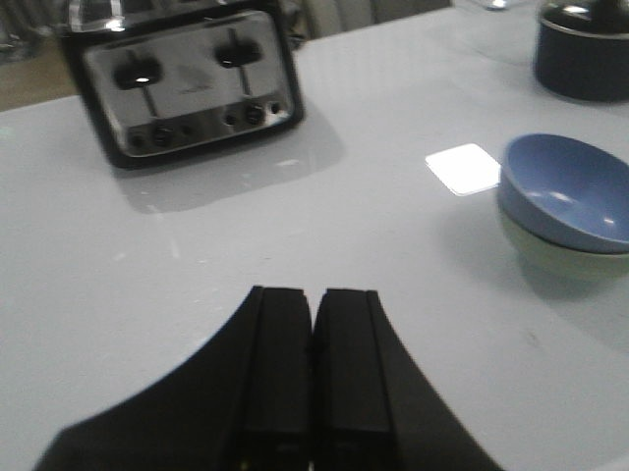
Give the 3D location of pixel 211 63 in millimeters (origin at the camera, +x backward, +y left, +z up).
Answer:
(-561, 120, 175)

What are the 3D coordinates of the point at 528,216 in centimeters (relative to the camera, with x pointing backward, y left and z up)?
(-37.9, -16.6, -0.2)

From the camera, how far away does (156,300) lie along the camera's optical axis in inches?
17.58

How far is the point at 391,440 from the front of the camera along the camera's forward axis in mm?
70

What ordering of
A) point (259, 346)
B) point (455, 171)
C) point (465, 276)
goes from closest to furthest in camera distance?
point (259, 346) → point (465, 276) → point (455, 171)

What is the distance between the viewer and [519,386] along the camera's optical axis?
1.137ft

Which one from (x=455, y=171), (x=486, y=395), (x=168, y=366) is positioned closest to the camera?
(x=486, y=395)

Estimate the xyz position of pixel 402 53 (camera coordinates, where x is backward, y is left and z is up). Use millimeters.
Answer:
(-832, -150, 276)

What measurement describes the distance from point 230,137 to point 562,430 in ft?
1.53

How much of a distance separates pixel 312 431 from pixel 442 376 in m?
0.31

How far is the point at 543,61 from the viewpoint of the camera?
0.67 metres

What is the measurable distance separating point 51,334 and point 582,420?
42.5cm

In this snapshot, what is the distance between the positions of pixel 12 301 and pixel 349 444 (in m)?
0.49

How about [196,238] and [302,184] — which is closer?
[196,238]

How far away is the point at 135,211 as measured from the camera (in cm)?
55.8

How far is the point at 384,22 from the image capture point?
4.533ft

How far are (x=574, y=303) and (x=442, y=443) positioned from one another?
0.38 m

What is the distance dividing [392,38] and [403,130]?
0.33 metres

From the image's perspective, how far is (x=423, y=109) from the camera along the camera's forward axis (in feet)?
2.22

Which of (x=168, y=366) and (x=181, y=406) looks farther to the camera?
(x=168, y=366)

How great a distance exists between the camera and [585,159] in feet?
1.47

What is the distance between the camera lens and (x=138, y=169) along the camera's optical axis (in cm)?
62.7

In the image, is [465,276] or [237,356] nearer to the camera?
[237,356]
